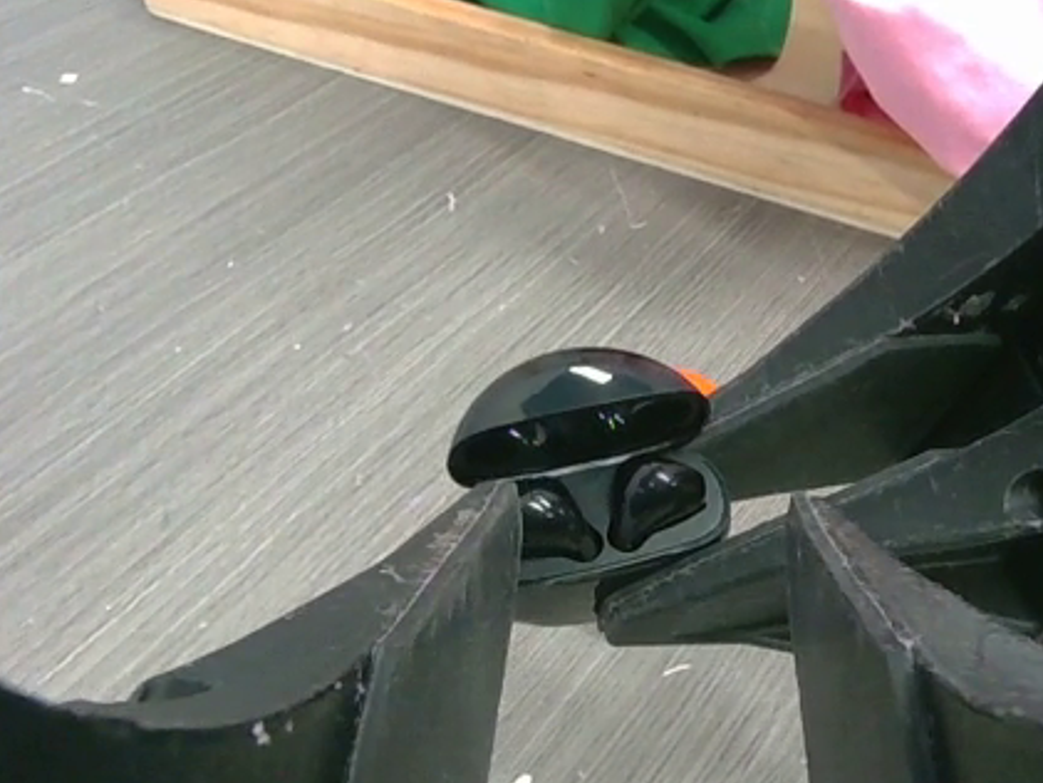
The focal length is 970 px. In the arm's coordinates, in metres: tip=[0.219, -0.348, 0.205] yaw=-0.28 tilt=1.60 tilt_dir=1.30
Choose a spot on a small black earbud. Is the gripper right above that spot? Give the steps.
Small black earbud: at (657, 494)
Where the gripper would land: (632, 599)
Offset right in the picture ~ 0.003 m
Offset up in the picture ~ 0.013 m
Picture right, in the arm's axes = (cos(yaw), sin(yaw)) = (cos(-0.28), sin(-0.28)) = (0.961, -0.276)
Picture up, in the arm's axes = (-sin(yaw), cos(yaw)) = (0.276, 0.961)
Move = offset right * picture right + offset up * picture up = 0.003 * (0.961, -0.276) + 0.013 * (0.276, 0.961) = (0.006, 0.012) m
New position = tip + move = (0.219, -0.348) + (0.006, 0.012) = (0.225, -0.336) m
Distance to move = sqrt(0.006**2 + 0.012**2) = 0.013 m
Lined up (within 0.02 m)? 0.013 < 0.02, so yes
